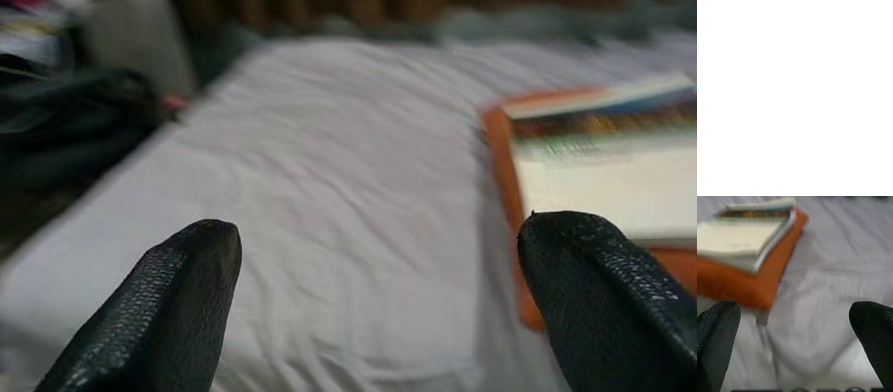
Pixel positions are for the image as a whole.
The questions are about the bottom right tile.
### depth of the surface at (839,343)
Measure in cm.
33.7

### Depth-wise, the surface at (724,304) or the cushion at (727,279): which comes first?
surface at (724,304)

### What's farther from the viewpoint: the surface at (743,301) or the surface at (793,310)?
surface at (793,310)

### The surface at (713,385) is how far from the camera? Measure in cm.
6.6

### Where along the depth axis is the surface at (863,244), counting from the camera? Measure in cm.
65.3

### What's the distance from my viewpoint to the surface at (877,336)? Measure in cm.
7.9

